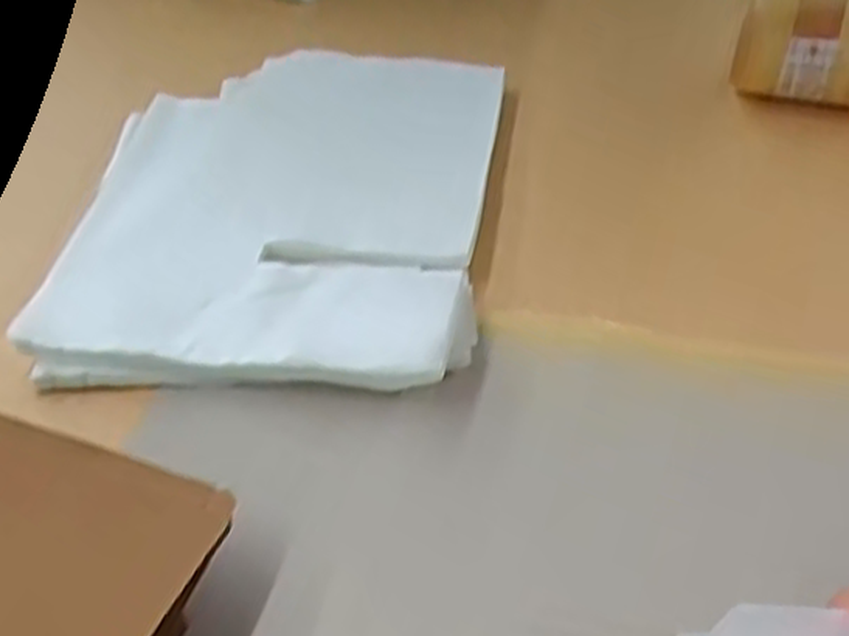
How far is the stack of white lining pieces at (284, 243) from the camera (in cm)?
45.7
